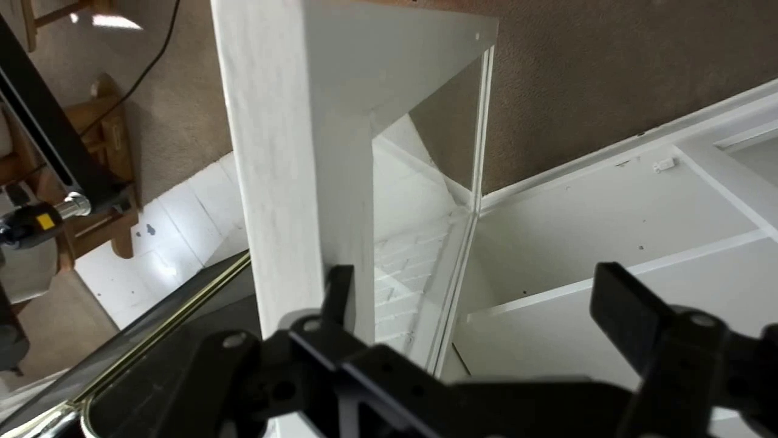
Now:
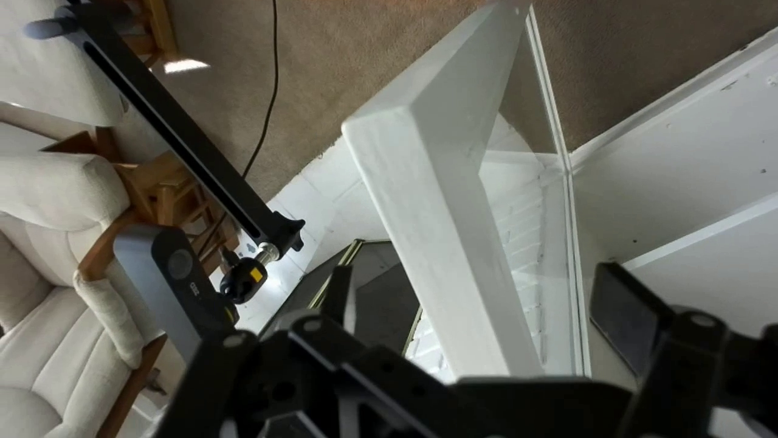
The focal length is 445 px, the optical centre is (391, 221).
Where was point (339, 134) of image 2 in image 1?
hidden
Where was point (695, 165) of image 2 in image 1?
[585, 231]
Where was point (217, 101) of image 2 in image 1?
[143, 67]
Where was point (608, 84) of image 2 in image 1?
[524, 139]
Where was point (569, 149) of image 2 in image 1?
[482, 193]
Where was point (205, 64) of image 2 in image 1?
[138, 26]
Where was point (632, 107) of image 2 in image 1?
[541, 166]
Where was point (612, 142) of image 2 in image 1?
[518, 193]
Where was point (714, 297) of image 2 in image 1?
[569, 351]
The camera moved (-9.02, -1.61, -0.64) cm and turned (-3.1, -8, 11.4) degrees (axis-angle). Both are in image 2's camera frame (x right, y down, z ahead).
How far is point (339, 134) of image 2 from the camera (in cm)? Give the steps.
Match in image 1: hidden, so can't triangulate
Estimated depth ≈ 146.6 cm
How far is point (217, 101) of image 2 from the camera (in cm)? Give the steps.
Match in image 1: (143, 67)
Lens distortion: small
With the camera's turn undone = (143, 67) rotated by (3.1, 8, -11.4) degrees = (190, 95)
Disparity in x = 190 − 217 = -27 px
Pixels from centre = 190 − 391 = -201 px
Depth = (focal length × move right − pixels from centre × move ahead) / disparity = (445 × (-9.02) − (-201) × (-0.64)) / (-27) = (-4013.9 − 128.64) / (-27) = -4142.54 / (-27) = 153.4 cm
